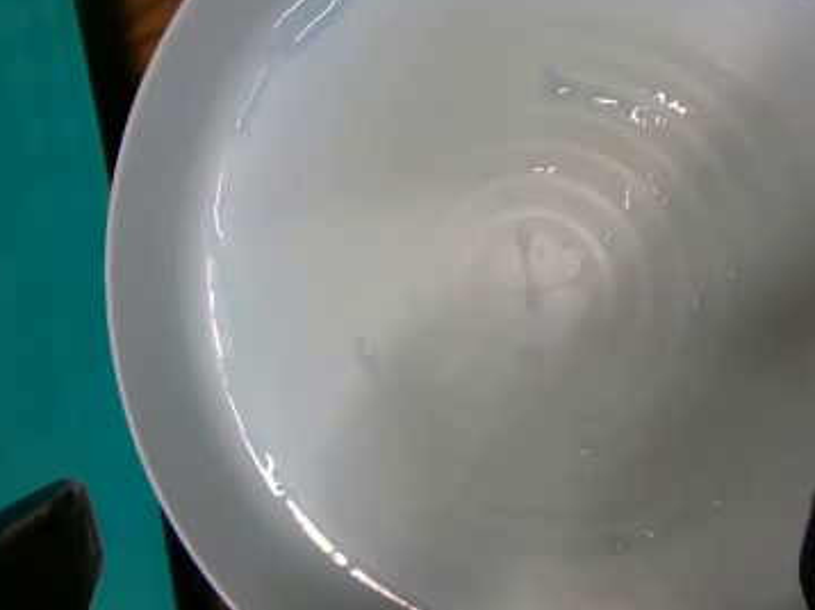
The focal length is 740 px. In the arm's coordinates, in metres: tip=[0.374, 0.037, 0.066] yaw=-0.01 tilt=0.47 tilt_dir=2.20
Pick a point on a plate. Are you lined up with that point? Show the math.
Plate: pixel (618, 228)
Going straight down, the gripper lands at: (538, 398)
Offset right in the image ~ 0.016 m
Offset up in the image ~ 0.037 m
Image right, in the arm's axes = (cos(yaw), sin(yaw)) = (cos(-0.01), sin(-0.01)) = (1.000, -0.010)
Image up, in the arm's axes = (-sin(yaw), cos(yaw)) = (0.010, 1.000)
Move = offset right * image right + offset up * image up = 0.016 * (1.000, -0.010) + 0.037 * (0.010, 1.000) = (0.016, 0.037) m
Target = tip + move = (0.374, 0.037) + (0.016, 0.037) = (0.390, 0.074) m
Length of the move = sqrt(0.016**2 + 0.037**2) = 0.040 m
Lined up (within 0.02 m)? 0.040 >= 0.02, so no
